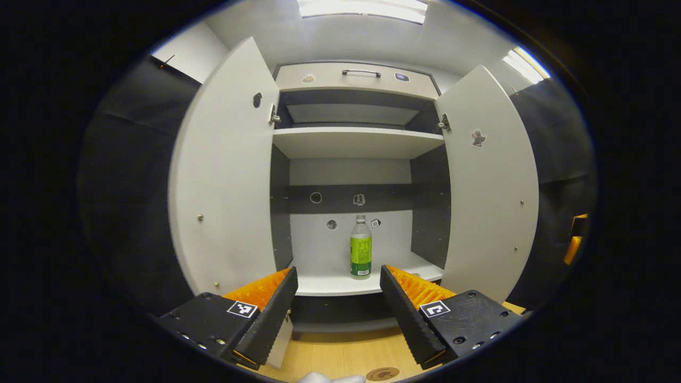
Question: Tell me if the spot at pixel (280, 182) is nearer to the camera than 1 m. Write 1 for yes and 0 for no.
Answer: 1

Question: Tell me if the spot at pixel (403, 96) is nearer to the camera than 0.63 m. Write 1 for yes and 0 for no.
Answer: 1

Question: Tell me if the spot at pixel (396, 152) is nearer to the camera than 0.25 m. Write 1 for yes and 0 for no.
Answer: 0

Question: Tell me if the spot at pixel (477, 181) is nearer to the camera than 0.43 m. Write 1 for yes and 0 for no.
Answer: 1

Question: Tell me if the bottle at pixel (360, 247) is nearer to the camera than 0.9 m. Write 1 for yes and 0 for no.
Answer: 1

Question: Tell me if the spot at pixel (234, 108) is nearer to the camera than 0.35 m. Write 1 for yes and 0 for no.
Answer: 1

